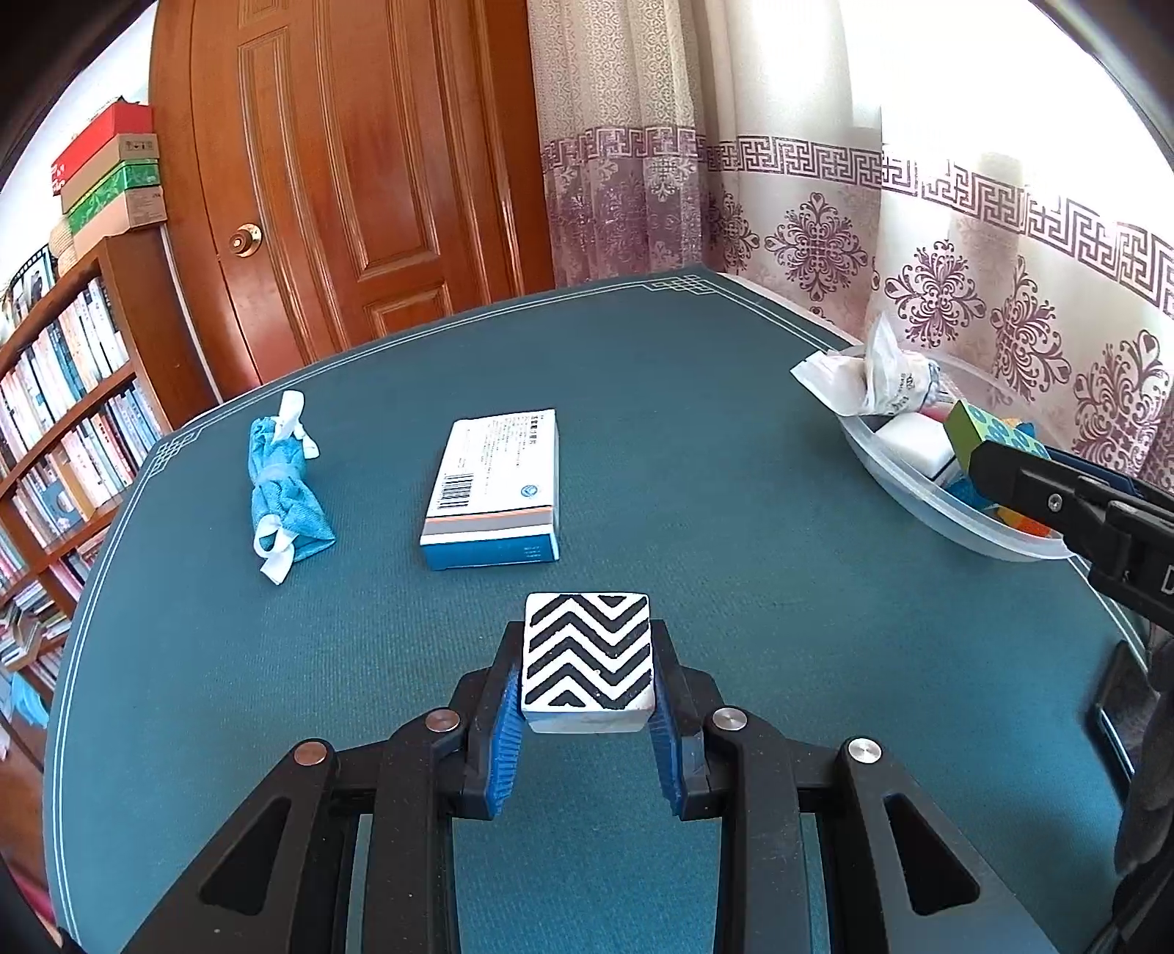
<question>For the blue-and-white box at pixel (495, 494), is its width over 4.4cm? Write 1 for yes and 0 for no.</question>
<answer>1</answer>
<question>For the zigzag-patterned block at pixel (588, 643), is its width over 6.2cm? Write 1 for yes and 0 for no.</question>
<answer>0</answer>
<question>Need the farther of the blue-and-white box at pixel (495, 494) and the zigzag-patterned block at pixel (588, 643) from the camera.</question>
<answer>the blue-and-white box</answer>
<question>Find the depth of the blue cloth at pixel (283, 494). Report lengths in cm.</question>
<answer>21.0cm</answer>
